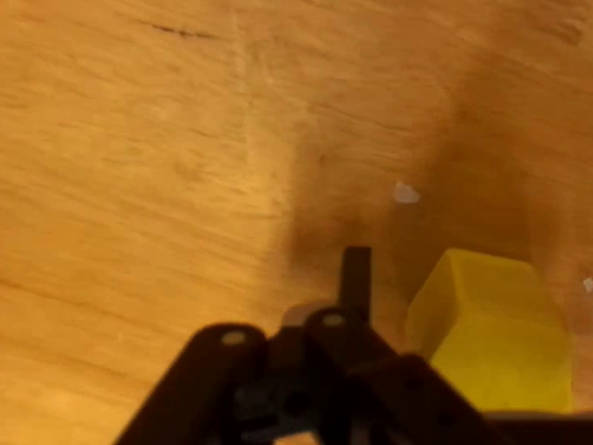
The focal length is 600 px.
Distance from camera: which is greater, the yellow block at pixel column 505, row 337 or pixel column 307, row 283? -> Pixel column 307, row 283
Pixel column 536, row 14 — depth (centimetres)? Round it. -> ~15cm
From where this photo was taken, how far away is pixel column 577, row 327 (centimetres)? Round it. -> ~17cm
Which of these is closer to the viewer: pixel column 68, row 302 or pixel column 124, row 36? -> Pixel column 124, row 36
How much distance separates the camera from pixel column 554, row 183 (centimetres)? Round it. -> ~16cm
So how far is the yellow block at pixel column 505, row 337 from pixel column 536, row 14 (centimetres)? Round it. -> ~8cm
